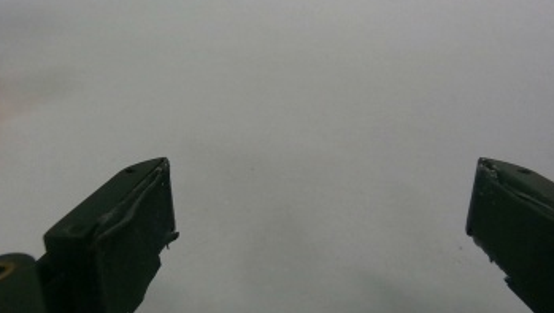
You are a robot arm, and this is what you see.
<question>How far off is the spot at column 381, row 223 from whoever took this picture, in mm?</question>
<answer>139mm.</answer>
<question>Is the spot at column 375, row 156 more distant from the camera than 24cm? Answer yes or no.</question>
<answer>No.</answer>
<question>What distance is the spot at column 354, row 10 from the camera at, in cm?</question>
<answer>27.2cm.</answer>
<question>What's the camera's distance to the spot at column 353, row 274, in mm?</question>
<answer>125mm.</answer>
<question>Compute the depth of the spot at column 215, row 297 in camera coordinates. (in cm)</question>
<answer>12.0cm.</answer>
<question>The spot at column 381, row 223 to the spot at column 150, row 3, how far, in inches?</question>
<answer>10.0in.</answer>
